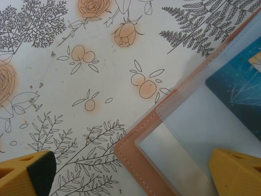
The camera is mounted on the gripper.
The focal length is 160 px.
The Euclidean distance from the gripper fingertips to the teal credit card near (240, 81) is 8 cm.
